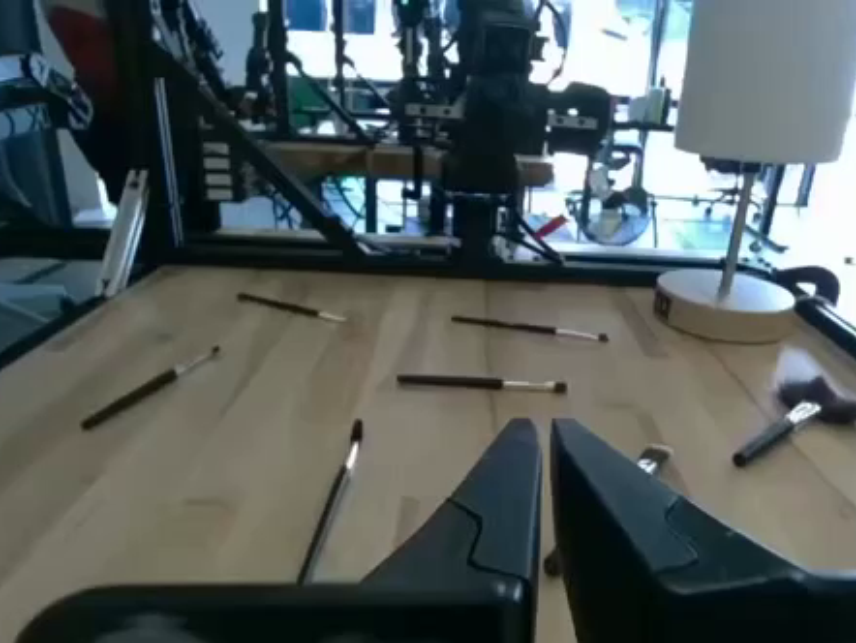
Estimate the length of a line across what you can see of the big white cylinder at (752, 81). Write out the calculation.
Actual size ≈ 14.0 cm
Edge pixels: (684, 81), (855, 81)
Apparent size = 855 − 684 = 171 px
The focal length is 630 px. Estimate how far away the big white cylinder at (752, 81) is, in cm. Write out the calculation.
Depth = focal length × actual size ÷ apparent size = 630 × 14.0 ÷ 171 = 51.6 cm
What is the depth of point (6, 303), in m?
2.480
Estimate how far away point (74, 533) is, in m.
0.322
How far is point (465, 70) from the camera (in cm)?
60.6
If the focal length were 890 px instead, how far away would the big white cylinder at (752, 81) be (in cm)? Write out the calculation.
Depth = focal length × actual size ÷ apparent size = 890 × 14.0 ÷ 171 = 72.9 cm
